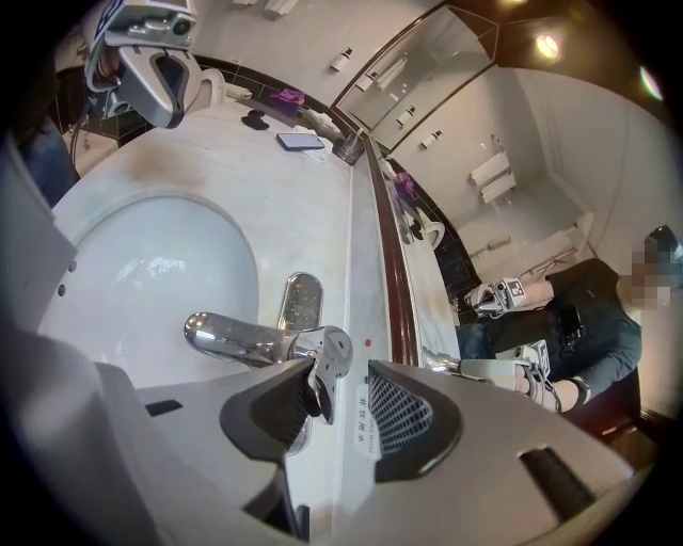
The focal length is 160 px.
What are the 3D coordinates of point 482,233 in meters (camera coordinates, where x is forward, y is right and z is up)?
(1.246, 1.350, 0.400)

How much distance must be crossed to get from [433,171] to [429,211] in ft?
1.28

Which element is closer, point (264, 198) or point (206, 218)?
point (206, 218)

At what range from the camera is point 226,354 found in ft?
0.33

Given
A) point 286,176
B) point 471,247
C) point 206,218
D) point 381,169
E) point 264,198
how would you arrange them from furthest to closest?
point 471,247, point 381,169, point 286,176, point 264,198, point 206,218

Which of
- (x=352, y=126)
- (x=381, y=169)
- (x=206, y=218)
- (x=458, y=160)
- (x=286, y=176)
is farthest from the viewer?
(x=458, y=160)

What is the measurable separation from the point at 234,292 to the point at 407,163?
138.3 cm

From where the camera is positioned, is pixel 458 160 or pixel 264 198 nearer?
pixel 264 198

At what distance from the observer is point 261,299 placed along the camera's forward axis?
8.54 inches

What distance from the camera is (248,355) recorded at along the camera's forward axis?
11.6 cm

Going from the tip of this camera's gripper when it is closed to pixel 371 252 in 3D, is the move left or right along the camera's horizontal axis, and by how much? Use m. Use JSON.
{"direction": "right", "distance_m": 0.061}

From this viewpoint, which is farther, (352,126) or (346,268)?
(352,126)

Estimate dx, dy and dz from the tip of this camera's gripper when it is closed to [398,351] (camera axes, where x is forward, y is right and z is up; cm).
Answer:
(6.9, 7.3, -3.9)

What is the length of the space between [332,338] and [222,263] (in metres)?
0.21

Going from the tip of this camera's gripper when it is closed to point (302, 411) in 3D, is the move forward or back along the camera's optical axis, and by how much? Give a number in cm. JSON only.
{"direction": "back", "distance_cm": 2.4}

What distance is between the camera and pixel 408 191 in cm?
109.8

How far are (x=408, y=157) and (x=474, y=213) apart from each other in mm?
888

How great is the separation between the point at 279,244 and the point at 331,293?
130 mm

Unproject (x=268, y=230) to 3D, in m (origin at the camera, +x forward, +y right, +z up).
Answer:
(0.270, -0.135, 0.078)

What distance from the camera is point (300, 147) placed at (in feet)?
1.39

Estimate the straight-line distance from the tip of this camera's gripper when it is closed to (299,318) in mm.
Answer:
141

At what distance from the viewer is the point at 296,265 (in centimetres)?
27.7

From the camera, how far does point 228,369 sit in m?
0.16

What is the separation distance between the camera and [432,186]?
1162 millimetres

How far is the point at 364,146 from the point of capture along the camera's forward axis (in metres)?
0.60

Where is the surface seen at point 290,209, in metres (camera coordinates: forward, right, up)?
(0.325, -0.113, 0.140)

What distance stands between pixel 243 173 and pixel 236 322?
1.095 ft
